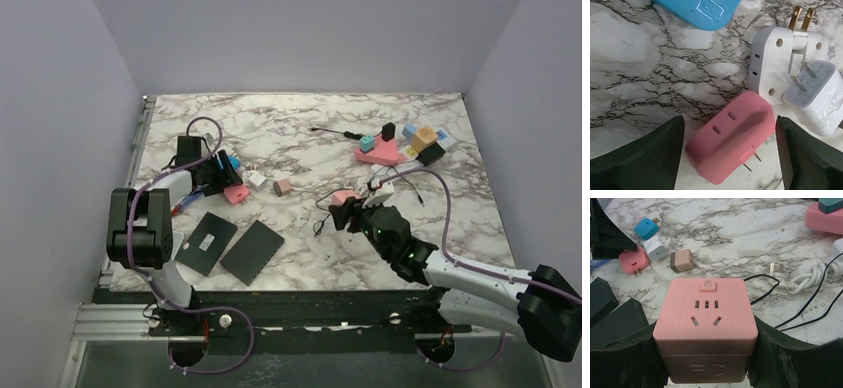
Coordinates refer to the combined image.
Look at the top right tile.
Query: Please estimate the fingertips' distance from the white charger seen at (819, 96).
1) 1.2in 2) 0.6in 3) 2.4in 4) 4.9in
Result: 3
